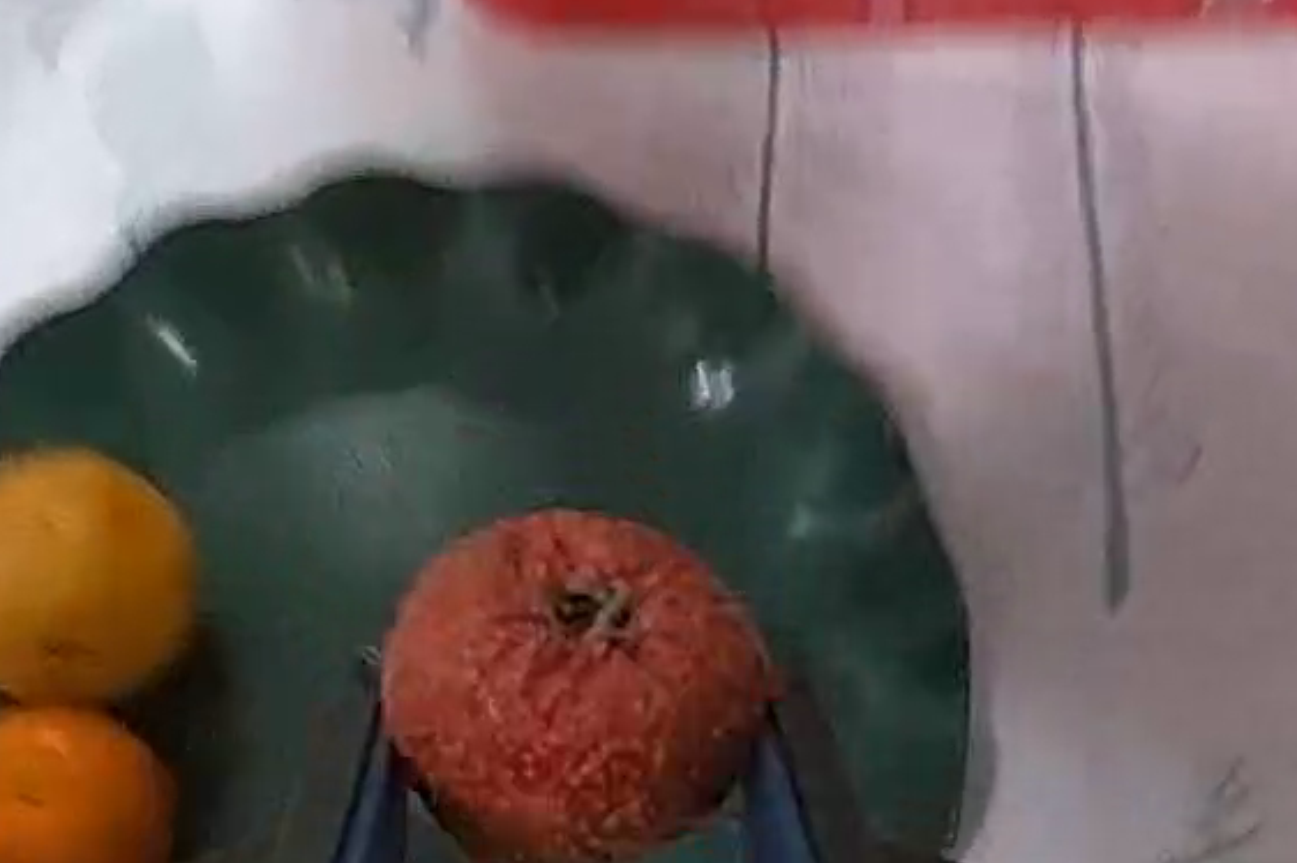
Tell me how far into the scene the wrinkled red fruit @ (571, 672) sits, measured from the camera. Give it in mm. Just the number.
105

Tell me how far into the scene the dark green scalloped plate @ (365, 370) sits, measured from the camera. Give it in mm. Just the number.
325

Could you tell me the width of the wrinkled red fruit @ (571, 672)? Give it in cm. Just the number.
2.9

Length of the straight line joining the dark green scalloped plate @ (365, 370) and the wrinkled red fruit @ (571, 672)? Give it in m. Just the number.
0.226

